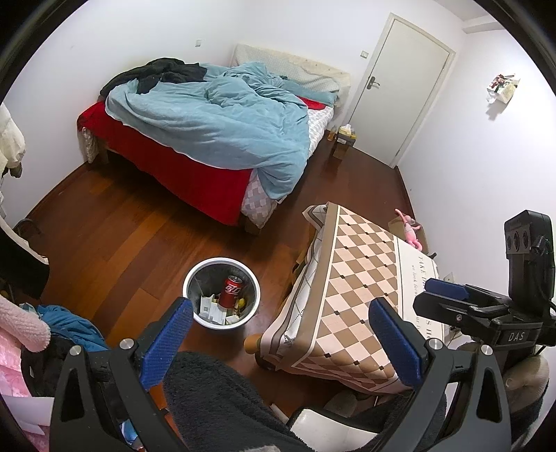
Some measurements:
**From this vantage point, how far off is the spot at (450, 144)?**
1.37 m.

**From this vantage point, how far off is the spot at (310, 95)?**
1.89 m.

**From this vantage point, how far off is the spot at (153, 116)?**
0.76 m.

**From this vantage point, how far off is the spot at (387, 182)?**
2.19 m.

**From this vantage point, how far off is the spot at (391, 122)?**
2.18 m.

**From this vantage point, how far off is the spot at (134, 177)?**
1.17 m.

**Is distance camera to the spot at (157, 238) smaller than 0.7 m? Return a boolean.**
False

